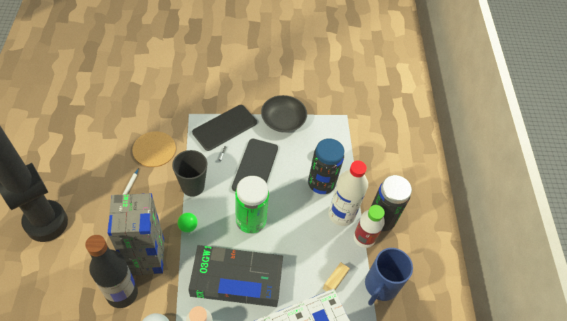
Give me the depth of the block @ (x=336, y=277). Give it in inches. Answer in a sentence.
It's about 40.9 inches away.
How much distance lies between the jar @ (x=251, y=204) and the spot at (x=195, y=188), point to point? Give it in inches. Tell me briefly.
Roughly 6.7 inches in a straight line.
Which of the two, the bowl @ (x=283, y=113) or the jar @ (x=251, y=204), is further from the camera? Answer in a sentence.
I think the bowl.
How far from the bowl @ (x=283, y=113) is the block @ (x=336, y=277)? Give it in inches. Tell me briefly.
Looks like 17.2 inches.
Which has the lower depth value, the spot at (x=235, y=259) or the spot at (x=167, y=142)? Answer in a sentence.
The spot at (x=235, y=259) is closest.
I'd like to know the distance between the spot at (x=303, y=114) and the spot at (x=160, y=202). Give it in inches. Tell me briefly.
Just about 15.6 inches.
